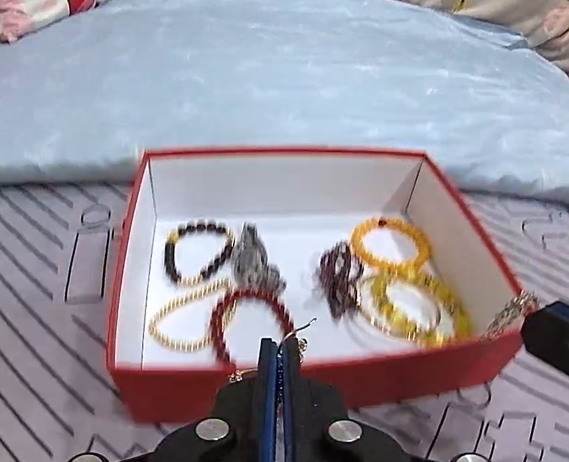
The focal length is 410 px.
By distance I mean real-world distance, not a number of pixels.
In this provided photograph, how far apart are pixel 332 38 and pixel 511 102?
340 mm

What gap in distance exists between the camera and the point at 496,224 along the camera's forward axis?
0.365m

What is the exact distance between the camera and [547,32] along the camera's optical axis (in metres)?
0.931

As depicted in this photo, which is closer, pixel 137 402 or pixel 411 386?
pixel 137 402

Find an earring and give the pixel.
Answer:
(302,339)

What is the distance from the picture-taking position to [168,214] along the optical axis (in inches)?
12.84

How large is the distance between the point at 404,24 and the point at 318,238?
2.562ft

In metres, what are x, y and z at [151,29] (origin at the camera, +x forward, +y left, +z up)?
(0.638, 0.234, 0.360)

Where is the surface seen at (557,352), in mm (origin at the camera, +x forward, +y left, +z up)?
(115, -96, -42)

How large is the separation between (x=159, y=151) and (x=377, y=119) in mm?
251

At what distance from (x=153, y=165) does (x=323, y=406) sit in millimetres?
251

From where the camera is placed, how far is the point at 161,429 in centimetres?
19.7

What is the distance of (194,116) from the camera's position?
1.294 feet

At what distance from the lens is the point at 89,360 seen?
0.224 meters

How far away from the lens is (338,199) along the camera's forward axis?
1.131 ft

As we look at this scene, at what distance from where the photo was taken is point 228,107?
0.417 meters

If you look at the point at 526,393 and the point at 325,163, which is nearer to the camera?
the point at 526,393

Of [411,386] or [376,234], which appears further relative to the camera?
[376,234]
